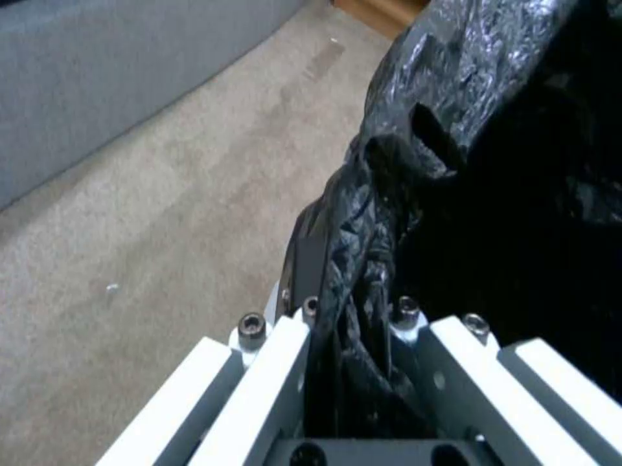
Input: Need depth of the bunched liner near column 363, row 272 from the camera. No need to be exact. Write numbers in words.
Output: one hundred two millimetres
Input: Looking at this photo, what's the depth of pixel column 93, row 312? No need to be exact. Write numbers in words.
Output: three hundred eighty-seven millimetres
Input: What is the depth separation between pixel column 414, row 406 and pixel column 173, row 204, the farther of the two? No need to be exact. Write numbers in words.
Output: four hundred six millimetres
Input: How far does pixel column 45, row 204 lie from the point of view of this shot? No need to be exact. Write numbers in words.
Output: four hundred thirty-six millimetres
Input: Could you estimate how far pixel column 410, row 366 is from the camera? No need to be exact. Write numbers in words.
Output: ninety-seven millimetres
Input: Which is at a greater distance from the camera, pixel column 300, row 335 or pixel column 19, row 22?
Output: pixel column 19, row 22
